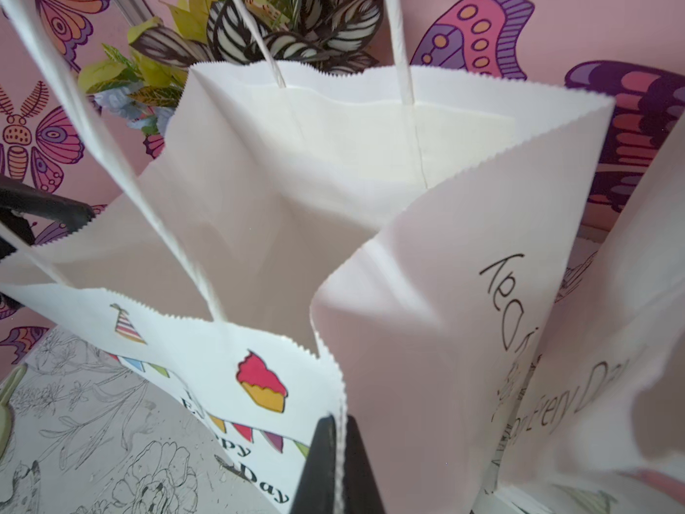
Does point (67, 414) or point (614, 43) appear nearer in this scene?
point (614, 43)

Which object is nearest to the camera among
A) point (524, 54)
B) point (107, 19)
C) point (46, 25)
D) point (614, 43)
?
point (614, 43)

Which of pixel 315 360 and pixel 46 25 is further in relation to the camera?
pixel 46 25

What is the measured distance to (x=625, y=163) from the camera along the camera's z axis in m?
0.300

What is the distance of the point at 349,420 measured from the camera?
9.0 cm

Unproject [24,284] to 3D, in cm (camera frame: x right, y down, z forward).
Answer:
(-14.2, 1.1, 14.4)

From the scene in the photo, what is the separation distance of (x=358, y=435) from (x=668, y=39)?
1.028ft

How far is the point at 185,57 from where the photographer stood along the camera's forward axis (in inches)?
8.59

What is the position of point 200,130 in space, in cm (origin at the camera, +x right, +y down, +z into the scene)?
(-8.4, -7.0, 19.1)

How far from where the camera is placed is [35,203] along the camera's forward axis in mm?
142

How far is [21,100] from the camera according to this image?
0.469 metres

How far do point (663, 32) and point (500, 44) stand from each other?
0.103 metres

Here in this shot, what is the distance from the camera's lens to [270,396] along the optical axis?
0.109m

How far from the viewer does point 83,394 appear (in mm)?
438

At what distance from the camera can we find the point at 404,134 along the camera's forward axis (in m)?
0.150

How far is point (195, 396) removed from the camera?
0.134m

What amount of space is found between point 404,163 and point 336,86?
47 mm

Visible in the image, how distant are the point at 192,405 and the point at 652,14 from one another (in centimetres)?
35.4

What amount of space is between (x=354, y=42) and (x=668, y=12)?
0.206 m

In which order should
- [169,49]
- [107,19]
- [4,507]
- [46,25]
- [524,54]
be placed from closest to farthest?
[169,49] < [524,54] < [4,507] < [46,25] < [107,19]

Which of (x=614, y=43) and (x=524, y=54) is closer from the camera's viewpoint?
(x=614, y=43)

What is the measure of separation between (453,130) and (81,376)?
0.561 meters

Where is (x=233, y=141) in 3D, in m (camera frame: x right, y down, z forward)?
(-0.070, -0.069, 0.206)
